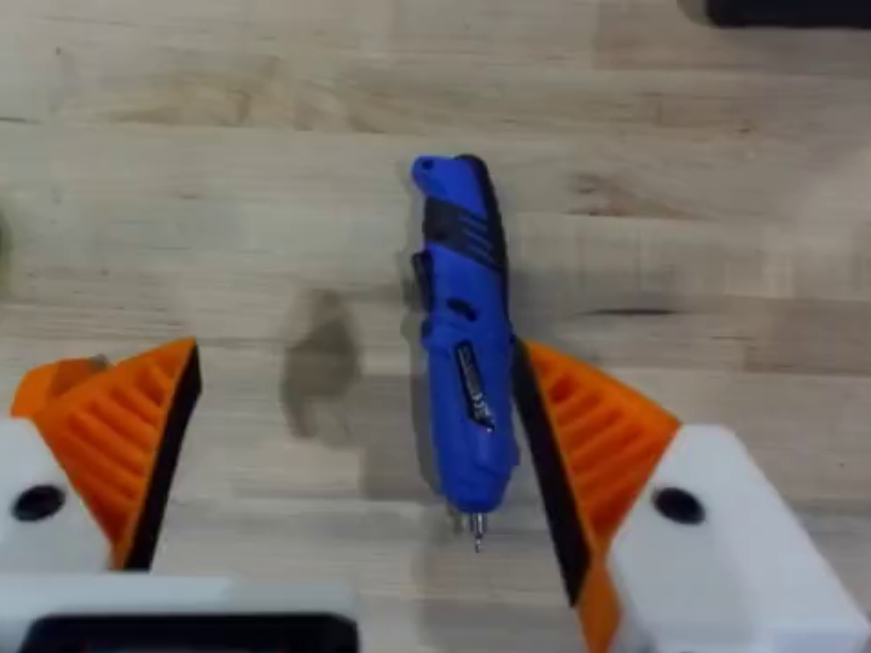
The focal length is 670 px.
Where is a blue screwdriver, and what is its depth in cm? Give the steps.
Position in the image: (460, 262)
Edges: (452, 157), (478, 549)
Apparent size = sqrt((478 - 452)^2 + (549 - 157)^2) = 393 px
Physical size: about 23.5 cm
Depth = focal length * physical size / apparent size = 670 * 23.5 / 393 = 40.1 cm
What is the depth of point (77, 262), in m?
0.418
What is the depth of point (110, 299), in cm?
41.8
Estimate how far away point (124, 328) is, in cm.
41.7
